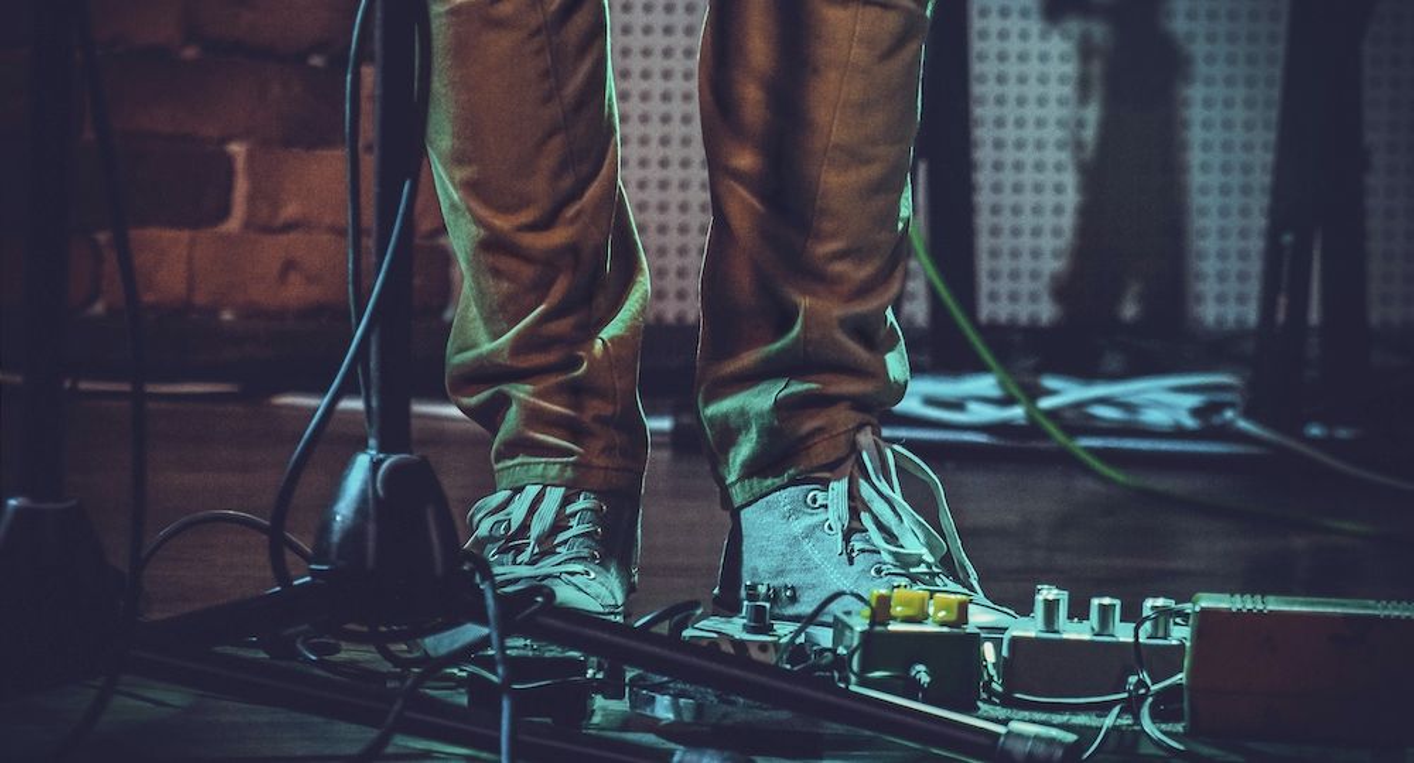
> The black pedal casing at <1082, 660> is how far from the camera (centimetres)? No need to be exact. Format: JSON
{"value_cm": 173}
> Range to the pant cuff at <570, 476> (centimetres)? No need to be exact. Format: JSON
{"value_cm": 189}
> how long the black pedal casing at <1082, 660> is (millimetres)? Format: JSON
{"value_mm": 130}
